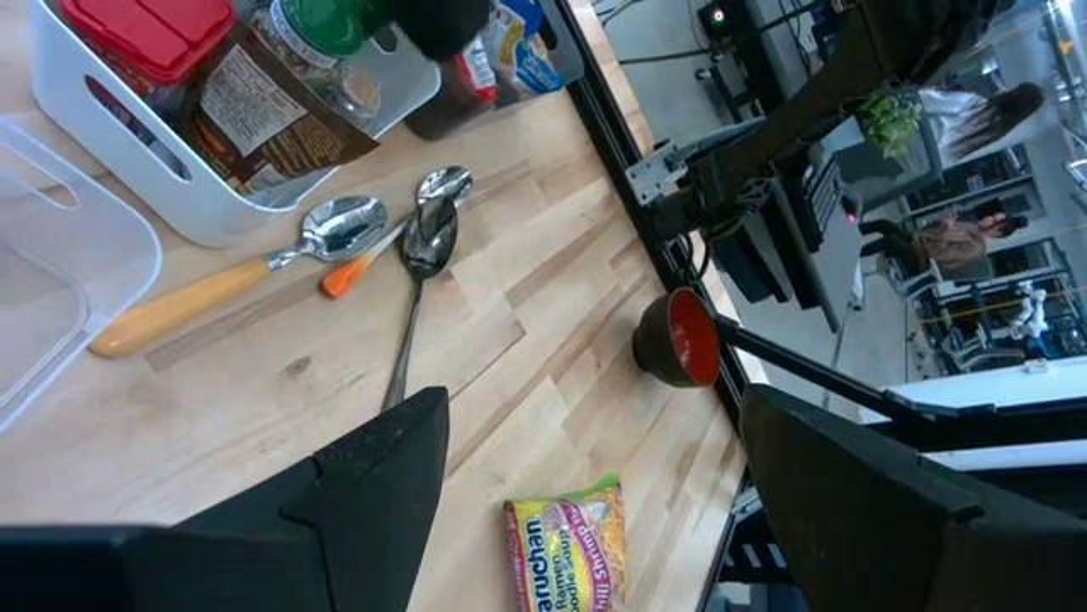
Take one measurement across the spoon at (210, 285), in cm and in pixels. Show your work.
Real span ≈ 18.3 cm
Endpoints: (100, 334), (385, 209)
Span in the image = √((385 − 100)² + (334 − 209)²) = 311 px
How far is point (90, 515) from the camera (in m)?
0.25
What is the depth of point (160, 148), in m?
0.26
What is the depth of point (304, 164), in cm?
29.7
